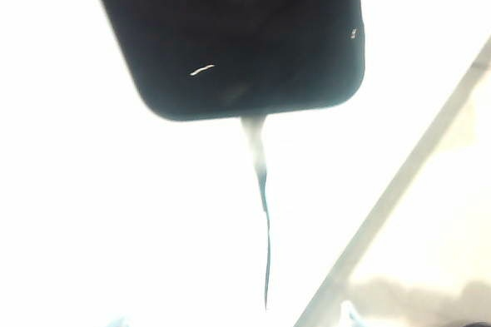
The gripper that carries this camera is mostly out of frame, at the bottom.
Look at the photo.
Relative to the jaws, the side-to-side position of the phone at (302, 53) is 3 cm right.
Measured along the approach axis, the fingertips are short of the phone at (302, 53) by 30 cm.
